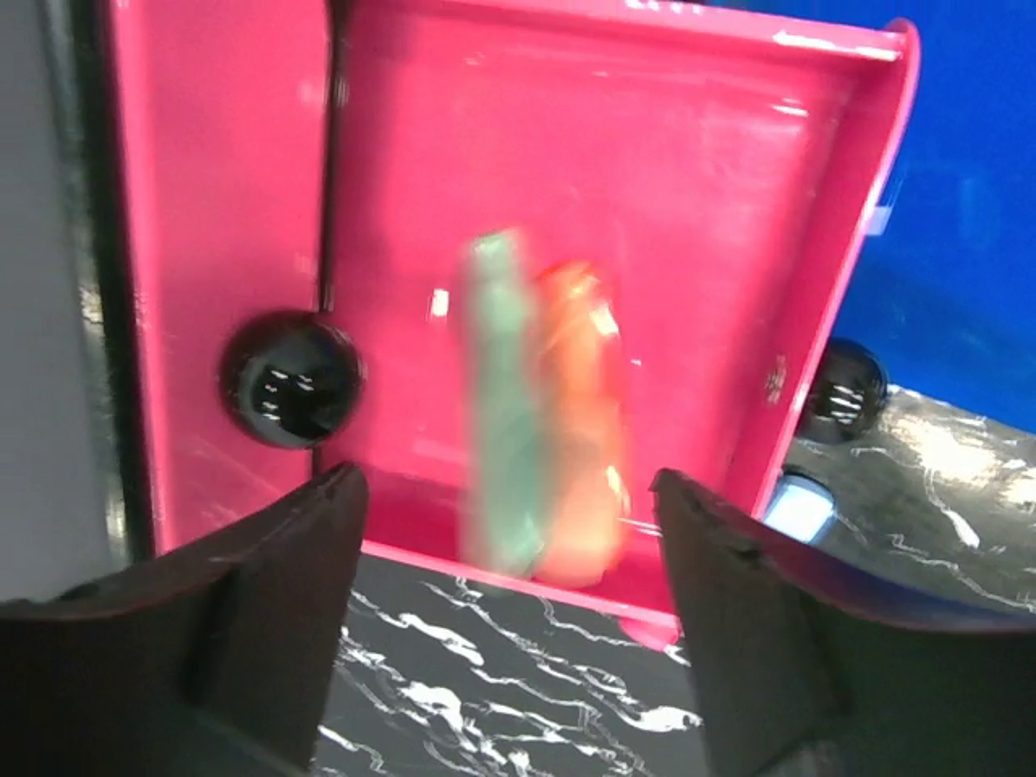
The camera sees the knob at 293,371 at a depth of 12.8 centimeters.
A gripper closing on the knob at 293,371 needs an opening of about 2.7 centimeters.
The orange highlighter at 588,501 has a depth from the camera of 21.2 centimeters.
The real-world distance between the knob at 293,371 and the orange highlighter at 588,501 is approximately 11.6 centimeters.
